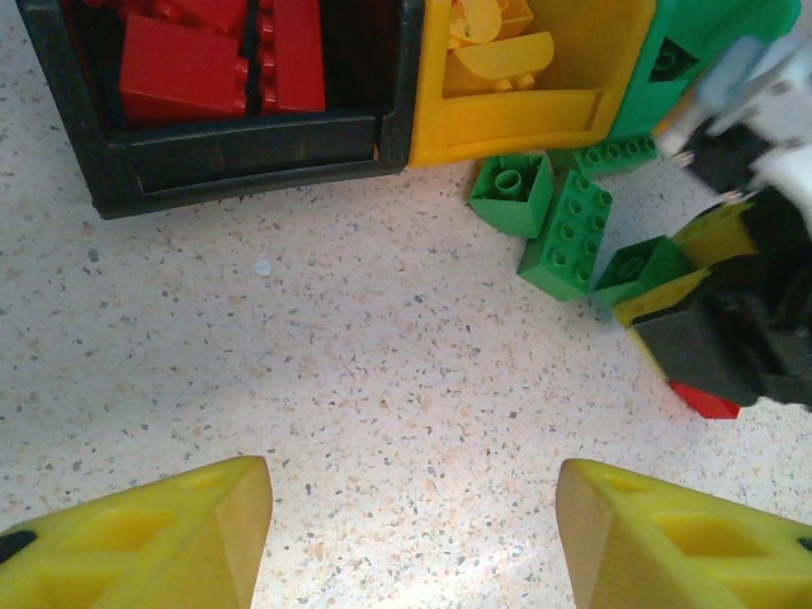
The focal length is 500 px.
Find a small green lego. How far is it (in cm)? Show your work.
Pixel: (560, 259)
Edge pixels: (548, 293), (588, 179)
Apparent size = √((588 - 548)² + (293 - 179)²) = 121 px
Actual size ≈ 6.5 cm
Distance = focal length × actual size / apparent size = 500 × 6.5 / 121 = 26.9 cm
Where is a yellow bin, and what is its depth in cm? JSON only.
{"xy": [599, 34], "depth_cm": 24.1}
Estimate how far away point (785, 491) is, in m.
0.306
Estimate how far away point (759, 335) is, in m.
0.184
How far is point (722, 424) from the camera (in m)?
0.297
